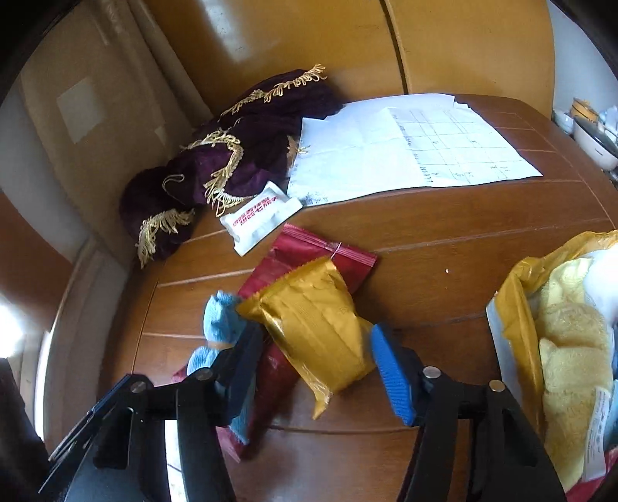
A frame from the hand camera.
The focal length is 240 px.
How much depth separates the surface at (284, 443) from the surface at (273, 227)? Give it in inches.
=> 4.3 inches
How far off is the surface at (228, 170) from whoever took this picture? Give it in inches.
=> 10.1 inches
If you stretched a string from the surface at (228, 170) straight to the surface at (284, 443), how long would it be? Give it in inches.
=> 11.0 inches
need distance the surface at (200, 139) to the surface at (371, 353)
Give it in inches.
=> 13.9 inches
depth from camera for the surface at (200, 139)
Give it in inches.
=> 11.4 inches
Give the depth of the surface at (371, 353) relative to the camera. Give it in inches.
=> 4.3 inches
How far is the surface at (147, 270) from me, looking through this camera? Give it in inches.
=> 11.0 inches
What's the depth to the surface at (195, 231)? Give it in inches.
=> 11.1 inches
